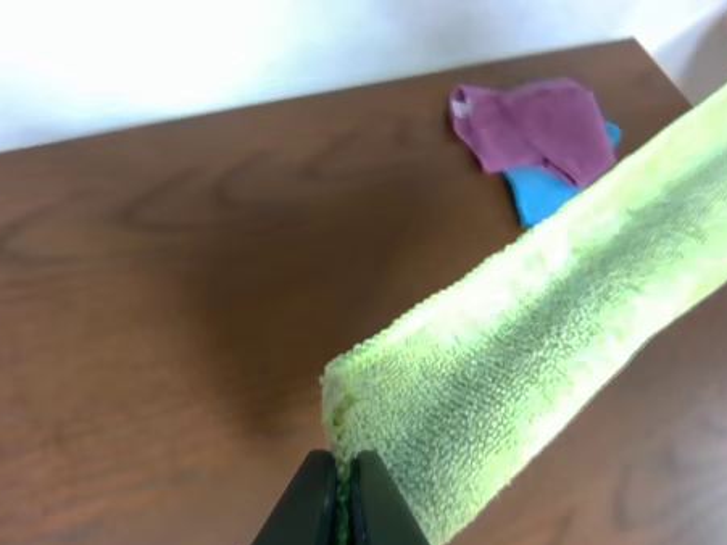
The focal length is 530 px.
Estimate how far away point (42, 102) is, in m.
0.493
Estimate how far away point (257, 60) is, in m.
0.577
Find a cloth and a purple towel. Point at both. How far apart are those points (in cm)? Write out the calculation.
Cloth: pixel (540, 192), depth ~ 63.7 cm
Purple towel: pixel (531, 126), depth ~ 66.1 cm
Difference across the image ~ 8.9 cm
Depth difference = 66.1 - 63.7 = 2.4 cm
Distance = sqrt(difference across the image**2 + depth difference**2) = sqrt(8.9**2 + 2.4**2) = 9.2 cm
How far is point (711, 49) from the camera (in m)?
1.055
